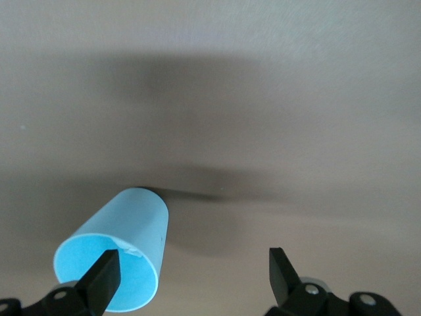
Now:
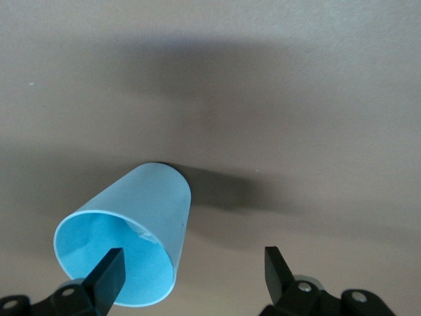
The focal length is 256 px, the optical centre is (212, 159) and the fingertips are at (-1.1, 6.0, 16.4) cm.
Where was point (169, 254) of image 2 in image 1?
[152, 264]
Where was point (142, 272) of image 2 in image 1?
[128, 283]
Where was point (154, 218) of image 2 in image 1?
[138, 235]
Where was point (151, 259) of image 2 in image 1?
[136, 271]
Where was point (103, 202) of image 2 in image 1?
[96, 227]
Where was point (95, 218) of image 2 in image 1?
[87, 240]
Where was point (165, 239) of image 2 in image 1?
[148, 252]
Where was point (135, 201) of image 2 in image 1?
[122, 222]
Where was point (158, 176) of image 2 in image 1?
[139, 199]
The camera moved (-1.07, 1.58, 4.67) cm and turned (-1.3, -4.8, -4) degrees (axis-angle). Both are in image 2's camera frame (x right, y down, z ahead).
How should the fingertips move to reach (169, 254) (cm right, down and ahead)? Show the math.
Same point in image 1: (152, 264)
Lens distortion: small
Without the rotation = (152, 264) rotated by (1.3, 4.8, 4) degrees = (168, 252)
Disparity in y = 252 - 254 = -2 px, too small to triangulate
Depth ≈ 14.5 cm
Right of the camera = (x - centre x) · depth / focal length = (169 - 212) · 14.5 / 256 = -2.4 cm
Down from the camera = (y - centre y) · depth / focal length = (254 - 159) · 14.5 / 256 = 5.4 cm
Offset = (right, down, depth) - fingertips = (-2.4, 5.4, 14.5) - (-1.1, 6.0, 16.4) = (-1.3, -0.6, -1.9) cm
Between the fingers? yes
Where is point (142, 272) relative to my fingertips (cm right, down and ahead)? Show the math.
Same point in image 1: (128, 283)
Lens distortion: small
Without the rotation = (128, 283) rotated by (1.3, 4.8, 4) degrees = (144, 268)
Disparity in y = 268 - 272 = -4 px, too small to triangulate
Depth ≈ 18.1 cm
Right of the camera = (x - centre x) · depth / focal length = (142 - 212) · 18.1 / 256 = -4.9 cm
Down from the camera = (y - centre y) · depth / focal length = (272 - 159) · 18.1 / 256 = 8.0 cm
Offset = (right, down, depth) - fingertips = (-4.9, 8.0, 18.1) - (-1.1, 6.0, 16.4) = (-3.8, 2.0, 1.7) cm
Between the fingers? no
